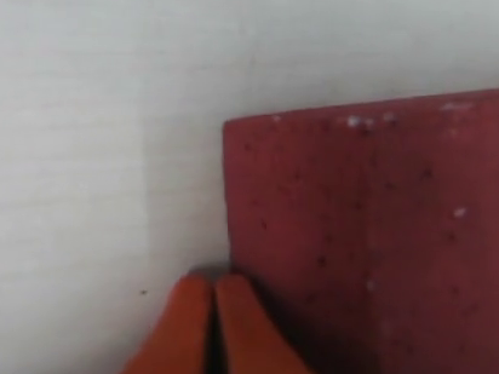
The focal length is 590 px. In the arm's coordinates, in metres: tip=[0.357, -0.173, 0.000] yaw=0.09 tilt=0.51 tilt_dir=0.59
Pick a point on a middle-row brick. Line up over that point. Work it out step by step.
Middle-row brick: at (401, 266)
Going straight down, the gripper lands at: (214, 324)
Offset right in the picture ~ 0.008 m
Offset up in the picture ~ 0.022 m
Picture right, in the arm's axes = (cos(yaw), sin(yaw)) = (cos(0.09), sin(0.09)) = (0.996, 0.090)
Picture up, in the arm's axes = (-sin(yaw), cos(yaw)) = (-0.090, 0.996)
Move = offset right * picture right + offset up * picture up = 0.008 * (0.996, 0.090) + 0.022 * (-0.090, 0.996) = (0.006, 0.023) m
Goal = tip + move = (0.357, -0.173) + (0.006, 0.023) = (0.363, -0.150) m
Distance to move = sqrt(0.006**2 + 0.023**2) = 0.024 m
Lined up already (within 0.02 m)? 0.024 >= 0.02, so no
